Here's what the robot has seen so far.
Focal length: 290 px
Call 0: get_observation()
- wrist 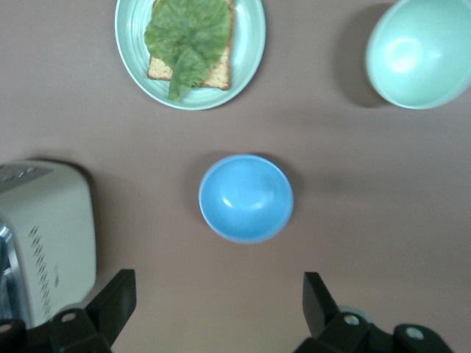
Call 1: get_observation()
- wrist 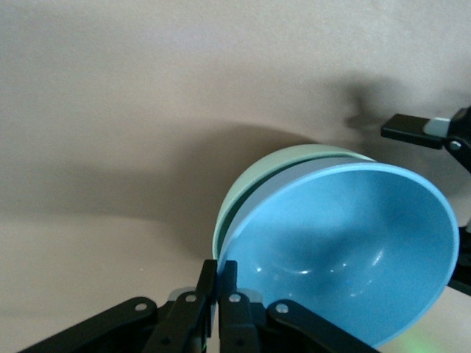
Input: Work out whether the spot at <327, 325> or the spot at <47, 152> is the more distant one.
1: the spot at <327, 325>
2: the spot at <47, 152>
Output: 2
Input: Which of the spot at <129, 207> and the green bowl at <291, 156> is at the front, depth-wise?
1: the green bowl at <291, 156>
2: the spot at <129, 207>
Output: 1
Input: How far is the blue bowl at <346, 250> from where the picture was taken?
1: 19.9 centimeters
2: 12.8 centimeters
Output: 1
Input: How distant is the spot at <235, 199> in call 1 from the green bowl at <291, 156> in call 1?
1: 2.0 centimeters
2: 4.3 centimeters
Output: 2
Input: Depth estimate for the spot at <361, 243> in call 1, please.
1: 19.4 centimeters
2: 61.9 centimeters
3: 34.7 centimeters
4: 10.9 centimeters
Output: 1
